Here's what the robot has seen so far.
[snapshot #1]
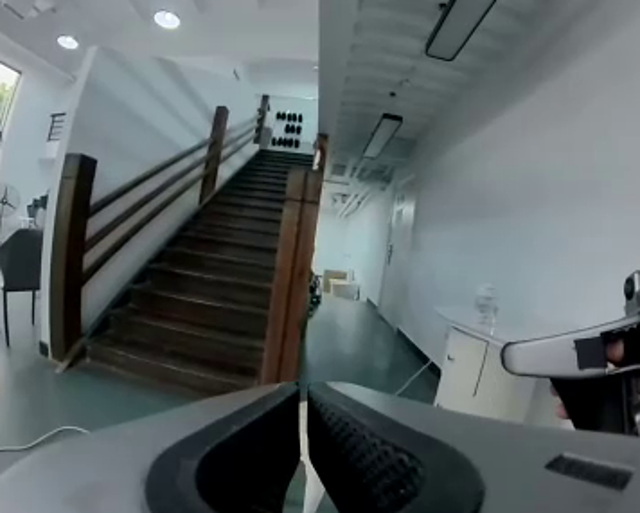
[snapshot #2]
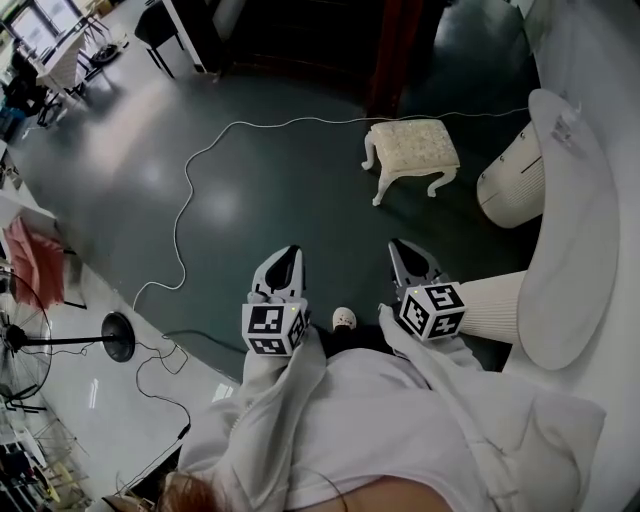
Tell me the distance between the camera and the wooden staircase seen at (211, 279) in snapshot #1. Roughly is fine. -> 2.0 m, roughly.
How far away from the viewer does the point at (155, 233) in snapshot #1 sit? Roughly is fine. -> Maybe 2.1 m.
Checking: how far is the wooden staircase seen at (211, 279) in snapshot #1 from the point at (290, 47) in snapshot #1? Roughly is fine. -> approx 5.1 m
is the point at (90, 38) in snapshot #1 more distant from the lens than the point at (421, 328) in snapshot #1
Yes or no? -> Yes
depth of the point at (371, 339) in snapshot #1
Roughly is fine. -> Close to 3.0 m.
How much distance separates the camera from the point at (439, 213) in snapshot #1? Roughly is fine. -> Approximately 2.5 m.
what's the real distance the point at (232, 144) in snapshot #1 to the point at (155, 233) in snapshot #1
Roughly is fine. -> I get 2.2 m.
